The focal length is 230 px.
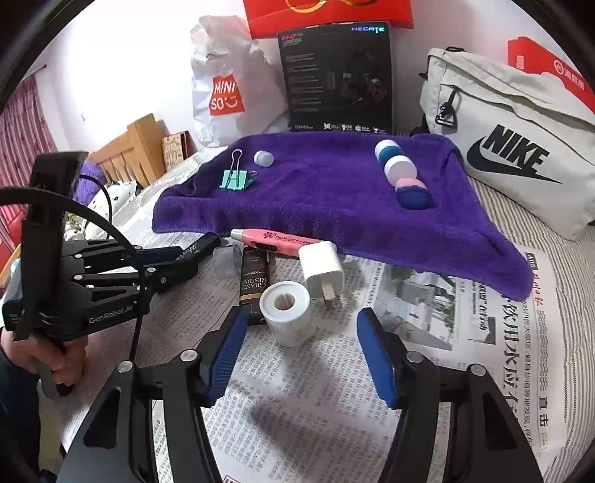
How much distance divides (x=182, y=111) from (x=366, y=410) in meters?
0.936

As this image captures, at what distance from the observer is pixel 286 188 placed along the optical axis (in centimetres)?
26.3

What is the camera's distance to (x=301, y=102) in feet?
1.269

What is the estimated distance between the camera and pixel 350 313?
147 mm

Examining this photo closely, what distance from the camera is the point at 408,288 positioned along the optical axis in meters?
0.153

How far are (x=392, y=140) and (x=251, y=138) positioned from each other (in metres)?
0.231

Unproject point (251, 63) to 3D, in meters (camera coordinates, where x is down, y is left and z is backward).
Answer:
(-0.351, 0.094, -0.308)

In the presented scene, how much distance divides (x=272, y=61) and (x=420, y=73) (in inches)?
11.74

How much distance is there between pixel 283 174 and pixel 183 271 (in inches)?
7.17

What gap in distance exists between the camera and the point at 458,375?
0.206ft

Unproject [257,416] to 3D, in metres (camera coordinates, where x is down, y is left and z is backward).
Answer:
(0.090, 0.025, -0.101)

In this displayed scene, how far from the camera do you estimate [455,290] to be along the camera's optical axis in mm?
142

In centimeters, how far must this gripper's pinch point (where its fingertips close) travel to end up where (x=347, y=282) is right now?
5.1

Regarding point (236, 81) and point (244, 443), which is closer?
point (244, 443)

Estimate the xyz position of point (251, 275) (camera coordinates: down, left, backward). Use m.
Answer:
(0.017, 0.038, -0.168)

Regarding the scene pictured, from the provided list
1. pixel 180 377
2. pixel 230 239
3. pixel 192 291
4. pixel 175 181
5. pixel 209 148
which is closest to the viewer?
pixel 180 377

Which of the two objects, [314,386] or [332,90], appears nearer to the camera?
[314,386]

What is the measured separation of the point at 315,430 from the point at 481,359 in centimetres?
11.0

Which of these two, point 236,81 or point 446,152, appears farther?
point 236,81

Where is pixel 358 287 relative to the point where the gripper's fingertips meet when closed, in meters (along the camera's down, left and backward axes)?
(-0.012, -0.039, -0.032)

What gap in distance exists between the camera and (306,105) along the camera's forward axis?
0.388m

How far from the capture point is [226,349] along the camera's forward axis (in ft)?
0.270

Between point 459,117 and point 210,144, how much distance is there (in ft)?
1.660

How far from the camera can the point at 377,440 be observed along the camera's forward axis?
0.274 feet

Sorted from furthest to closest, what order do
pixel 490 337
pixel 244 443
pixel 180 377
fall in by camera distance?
pixel 490 337 > pixel 244 443 > pixel 180 377

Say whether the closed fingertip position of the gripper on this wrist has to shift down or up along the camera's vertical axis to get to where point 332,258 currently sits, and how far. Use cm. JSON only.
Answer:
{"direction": "up", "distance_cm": 3.3}

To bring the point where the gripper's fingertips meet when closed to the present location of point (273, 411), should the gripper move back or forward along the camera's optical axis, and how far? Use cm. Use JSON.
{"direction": "back", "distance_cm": 2.7}
